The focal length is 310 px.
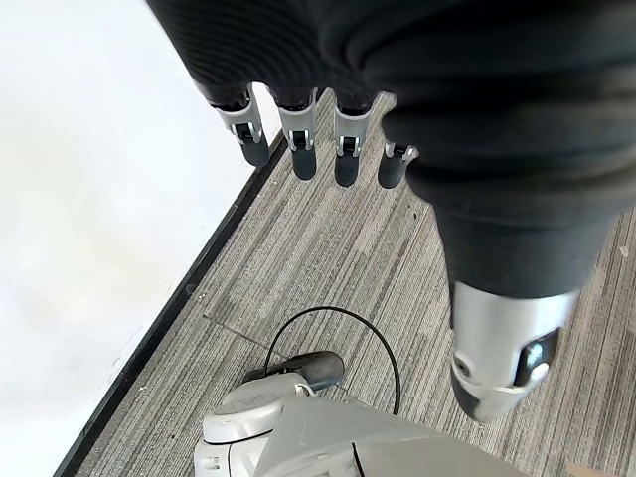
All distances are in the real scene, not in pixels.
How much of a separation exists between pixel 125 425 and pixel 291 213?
1.611 ft

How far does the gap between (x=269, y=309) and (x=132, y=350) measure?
0.814ft

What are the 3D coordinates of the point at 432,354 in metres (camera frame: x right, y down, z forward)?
(0.216, 0.199, 0.631)

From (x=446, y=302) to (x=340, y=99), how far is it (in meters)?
0.610

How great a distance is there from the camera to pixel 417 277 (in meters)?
0.672

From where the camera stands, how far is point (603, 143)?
45mm

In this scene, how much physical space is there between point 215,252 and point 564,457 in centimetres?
79.4

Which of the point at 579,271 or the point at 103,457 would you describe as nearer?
the point at 579,271

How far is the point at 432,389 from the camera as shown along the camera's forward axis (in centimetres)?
61.3

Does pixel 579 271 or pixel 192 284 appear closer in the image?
pixel 579 271

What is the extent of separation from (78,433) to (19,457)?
12.1 cm

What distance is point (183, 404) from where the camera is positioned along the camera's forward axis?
561 mm

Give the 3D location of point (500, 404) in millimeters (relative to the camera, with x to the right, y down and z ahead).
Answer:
(47, 40, 84)

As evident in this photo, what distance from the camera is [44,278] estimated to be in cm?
33.4

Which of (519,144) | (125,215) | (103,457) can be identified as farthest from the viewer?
(103,457)

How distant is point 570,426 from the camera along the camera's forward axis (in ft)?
2.029

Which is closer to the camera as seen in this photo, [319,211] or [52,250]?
[52,250]

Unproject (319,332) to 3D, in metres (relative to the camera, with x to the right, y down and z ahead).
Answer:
(-0.012, 0.152, 0.617)

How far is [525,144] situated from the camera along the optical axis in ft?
0.155

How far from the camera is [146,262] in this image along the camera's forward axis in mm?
473

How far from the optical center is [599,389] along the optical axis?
64.3cm

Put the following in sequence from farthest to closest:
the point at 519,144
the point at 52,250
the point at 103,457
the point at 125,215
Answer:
the point at 103,457 → the point at 125,215 → the point at 52,250 → the point at 519,144
